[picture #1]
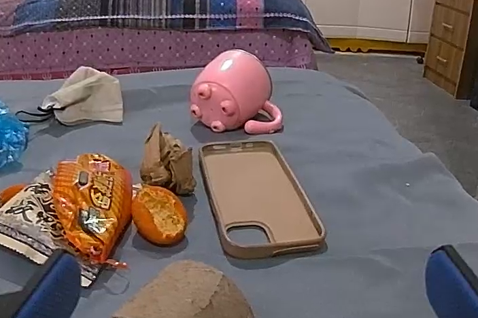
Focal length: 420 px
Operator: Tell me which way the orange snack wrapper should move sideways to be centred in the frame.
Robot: Right.
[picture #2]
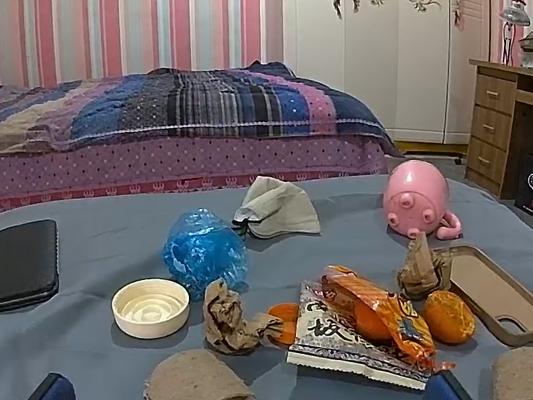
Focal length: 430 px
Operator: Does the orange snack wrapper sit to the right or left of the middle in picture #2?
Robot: Right.
